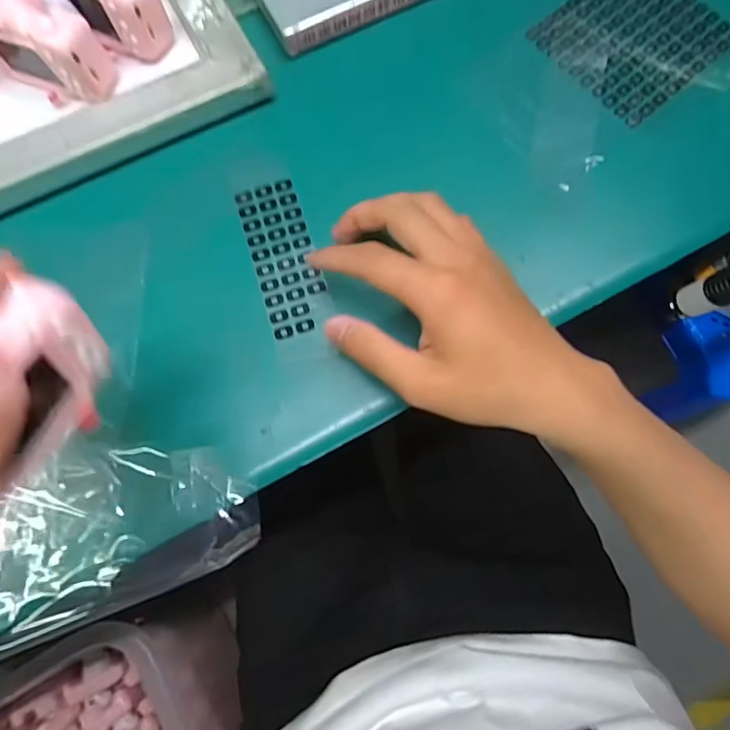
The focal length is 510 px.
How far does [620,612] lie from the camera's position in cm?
48.2

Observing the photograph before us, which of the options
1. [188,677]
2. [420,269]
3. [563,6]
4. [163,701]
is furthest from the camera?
[188,677]

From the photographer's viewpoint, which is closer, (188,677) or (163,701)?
(163,701)

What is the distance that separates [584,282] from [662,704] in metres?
0.321

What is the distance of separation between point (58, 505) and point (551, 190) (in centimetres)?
34.5

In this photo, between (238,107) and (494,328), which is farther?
(238,107)

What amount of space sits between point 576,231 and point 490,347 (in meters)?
0.129

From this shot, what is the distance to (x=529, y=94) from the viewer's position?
340mm

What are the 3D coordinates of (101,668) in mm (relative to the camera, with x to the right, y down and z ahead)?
(-368, 424, 759)

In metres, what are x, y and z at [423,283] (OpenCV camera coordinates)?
(0.029, -0.040, 0.242)

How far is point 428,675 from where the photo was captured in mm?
371

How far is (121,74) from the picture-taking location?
0.348 metres

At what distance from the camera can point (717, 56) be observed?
335 mm

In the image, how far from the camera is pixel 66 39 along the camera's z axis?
30.2 cm

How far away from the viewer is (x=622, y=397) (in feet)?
0.873

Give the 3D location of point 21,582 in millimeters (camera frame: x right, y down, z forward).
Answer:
(-180, 114, 286)

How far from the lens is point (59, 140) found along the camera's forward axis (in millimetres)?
315

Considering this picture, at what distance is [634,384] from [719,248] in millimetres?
236

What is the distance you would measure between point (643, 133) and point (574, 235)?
3.67 inches

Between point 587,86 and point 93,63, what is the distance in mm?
325

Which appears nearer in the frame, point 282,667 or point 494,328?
point 494,328

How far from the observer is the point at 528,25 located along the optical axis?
0.349 m

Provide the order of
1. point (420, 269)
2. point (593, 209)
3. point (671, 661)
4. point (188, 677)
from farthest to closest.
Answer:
point (188, 677) > point (671, 661) > point (593, 209) > point (420, 269)
